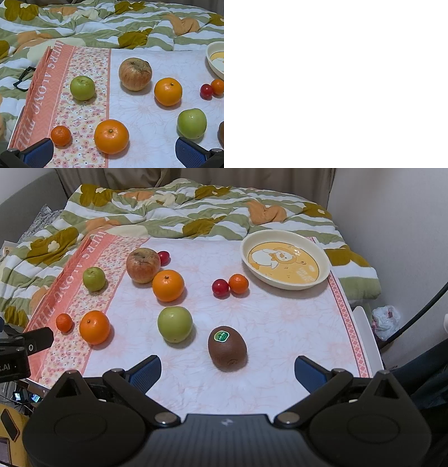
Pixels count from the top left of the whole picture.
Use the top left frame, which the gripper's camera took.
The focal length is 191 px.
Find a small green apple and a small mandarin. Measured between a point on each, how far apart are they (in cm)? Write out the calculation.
Small green apple: at (82, 88), depth: about 37.6 cm
Small mandarin: at (60, 136), depth: about 31.3 cm
Difference across the image: about 8.9 cm
Depth difference = 37.6 - 31.3 = 6.3 cm
Straight-line distance = sqrt(difference across the image^2 + depth difference^2) = sqrt(8.9^2 + 6.3^2) = 10.9 cm
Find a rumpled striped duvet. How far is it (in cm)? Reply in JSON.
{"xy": [88, 25], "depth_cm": 100.2}
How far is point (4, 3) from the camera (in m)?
0.982
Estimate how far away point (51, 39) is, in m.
0.885
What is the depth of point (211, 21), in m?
1.077
